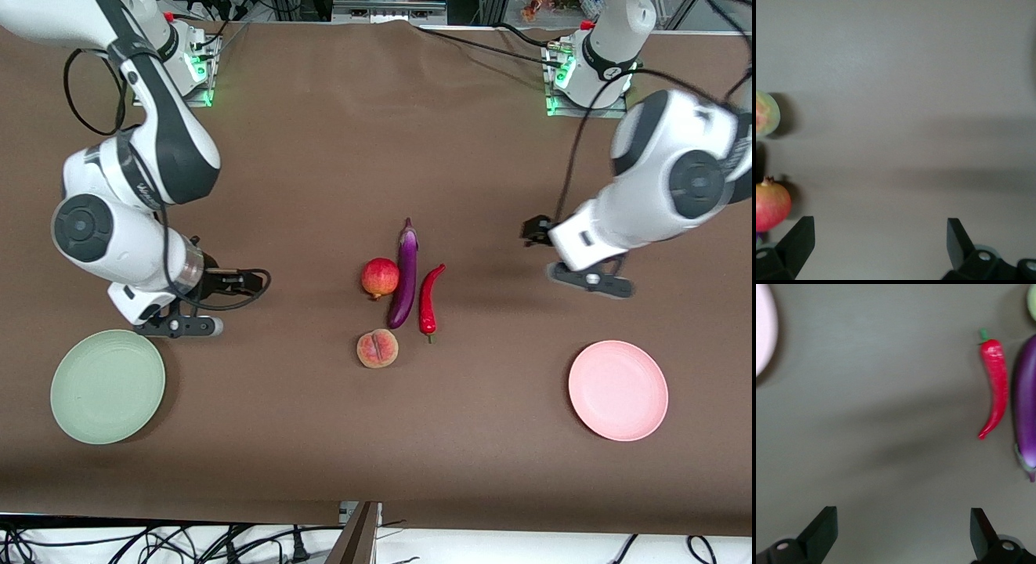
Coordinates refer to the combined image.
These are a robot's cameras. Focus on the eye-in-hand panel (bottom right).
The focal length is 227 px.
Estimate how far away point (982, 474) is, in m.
0.407
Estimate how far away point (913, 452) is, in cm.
37.6
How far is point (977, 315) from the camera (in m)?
0.342
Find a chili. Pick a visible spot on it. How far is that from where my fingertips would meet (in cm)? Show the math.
Where the fingertips would meet: at (904, 511), depth ≈ 16.4 cm
Chili: at (995, 389), depth ≈ 36.4 cm
Ahead = object depth − fingertip depth = 36.4 − 16.4 = 20.0 cm
Right of the fingertips ≈ 13.4 cm
Down from the fingertips ≈ -12.2 cm
Total distance = √(ahead² + right² + down²) = √(20.0² + 13.4² + (-12.2)²) = 27.0 cm
